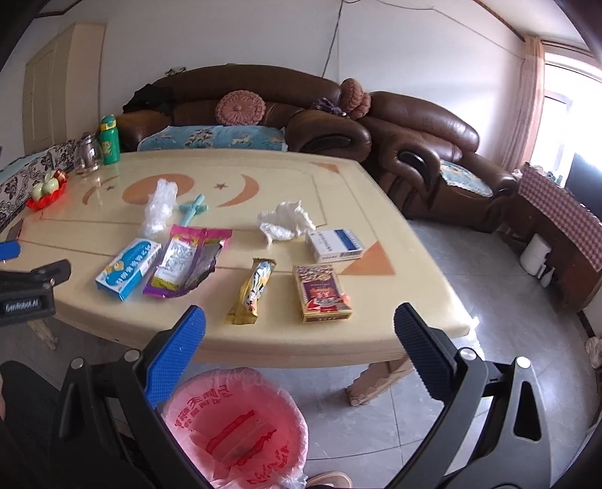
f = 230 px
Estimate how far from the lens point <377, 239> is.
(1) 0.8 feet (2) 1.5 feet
2
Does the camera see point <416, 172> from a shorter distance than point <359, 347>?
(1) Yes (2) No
2
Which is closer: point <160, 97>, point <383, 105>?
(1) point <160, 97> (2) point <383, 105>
1
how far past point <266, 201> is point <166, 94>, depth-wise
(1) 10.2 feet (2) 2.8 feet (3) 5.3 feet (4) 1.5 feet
2
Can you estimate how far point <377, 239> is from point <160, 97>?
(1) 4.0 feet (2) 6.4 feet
2
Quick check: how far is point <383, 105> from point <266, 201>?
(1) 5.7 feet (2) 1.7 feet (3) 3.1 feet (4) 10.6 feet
1
